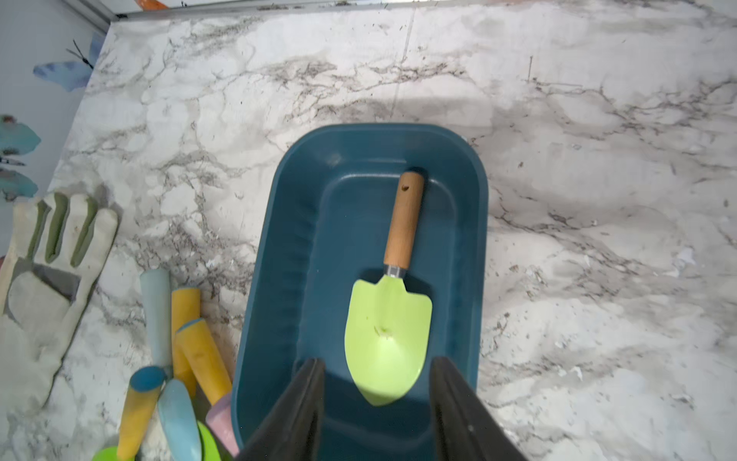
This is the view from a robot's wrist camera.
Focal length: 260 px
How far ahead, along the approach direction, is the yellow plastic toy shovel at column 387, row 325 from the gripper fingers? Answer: 9.7 centimeters
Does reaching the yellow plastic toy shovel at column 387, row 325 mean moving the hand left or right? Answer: right
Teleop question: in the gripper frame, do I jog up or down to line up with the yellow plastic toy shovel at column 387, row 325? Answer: down
